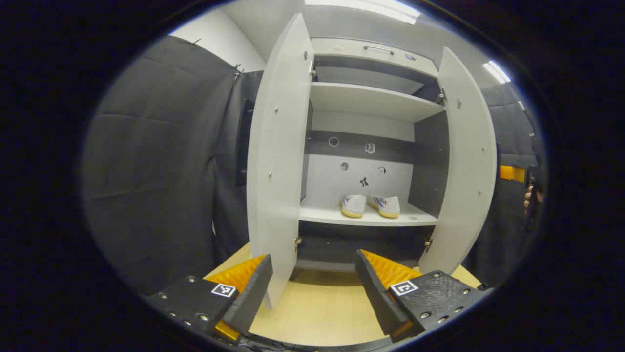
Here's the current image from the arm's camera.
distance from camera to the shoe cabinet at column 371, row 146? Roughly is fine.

~27 inches.

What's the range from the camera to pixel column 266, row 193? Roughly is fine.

~8 inches.

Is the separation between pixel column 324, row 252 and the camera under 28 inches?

Yes.

